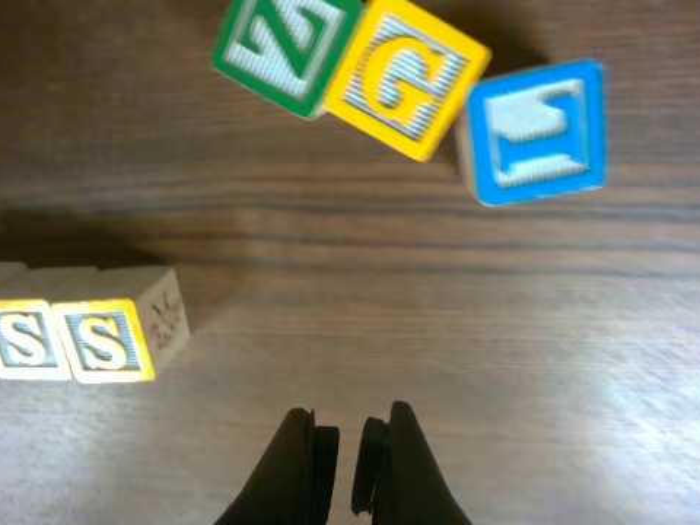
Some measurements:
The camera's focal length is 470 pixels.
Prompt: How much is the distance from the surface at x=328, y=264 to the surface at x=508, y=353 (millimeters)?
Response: about 72mm

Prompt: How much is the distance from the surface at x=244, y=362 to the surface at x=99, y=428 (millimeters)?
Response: about 80mm

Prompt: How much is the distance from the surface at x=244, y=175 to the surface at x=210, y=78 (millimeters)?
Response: about 32mm

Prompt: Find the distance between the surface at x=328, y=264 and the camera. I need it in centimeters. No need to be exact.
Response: about 17cm

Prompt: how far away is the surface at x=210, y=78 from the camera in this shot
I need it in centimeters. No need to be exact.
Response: about 15cm

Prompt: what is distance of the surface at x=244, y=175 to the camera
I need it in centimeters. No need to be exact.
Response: about 16cm

